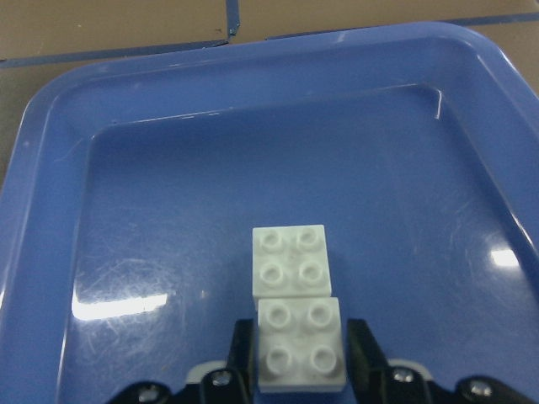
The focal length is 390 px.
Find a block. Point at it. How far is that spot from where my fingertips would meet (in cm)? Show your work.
Where the fingertips would meet: pixel (300, 345), depth: about 16.0 cm
Block: pixel (300, 340), depth: about 14.6 cm
Ahead = object depth - fingertip depth = 14.6 - 16.0 = -1.4 cm
Right of the fingertips: about -0.1 cm
Down from the fingertips: about -0.7 cm
Distance = sqrt(ahead^2 + right^2 + down^2) = sqrt((-1.4)^2 + (-0.1)^2 + (-0.7)^2) = 1.6 cm
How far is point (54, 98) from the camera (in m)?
0.213
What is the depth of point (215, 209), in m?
0.204
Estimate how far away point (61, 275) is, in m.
0.182
